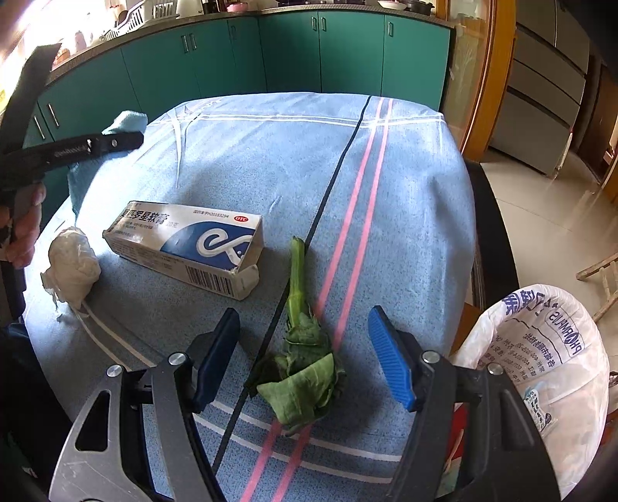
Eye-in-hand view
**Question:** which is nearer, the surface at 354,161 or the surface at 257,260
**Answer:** The surface at 257,260.

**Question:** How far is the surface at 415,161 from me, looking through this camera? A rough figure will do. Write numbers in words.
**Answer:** Two hundred millimetres.

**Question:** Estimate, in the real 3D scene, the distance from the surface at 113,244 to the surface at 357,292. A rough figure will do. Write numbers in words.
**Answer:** One hundred eighty-eight millimetres.

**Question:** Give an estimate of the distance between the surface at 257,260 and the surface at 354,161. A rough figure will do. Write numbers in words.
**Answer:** One hundred thirty-five millimetres.

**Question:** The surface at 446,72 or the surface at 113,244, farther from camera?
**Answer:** The surface at 446,72.

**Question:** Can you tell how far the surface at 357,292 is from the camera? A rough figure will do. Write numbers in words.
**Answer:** One hundred thirty-four millimetres.

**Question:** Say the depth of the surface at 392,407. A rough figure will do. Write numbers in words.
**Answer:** Ninety-three millimetres.

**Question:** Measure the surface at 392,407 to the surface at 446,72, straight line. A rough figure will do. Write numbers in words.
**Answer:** One thousand seven hundred eighty-eight millimetres.

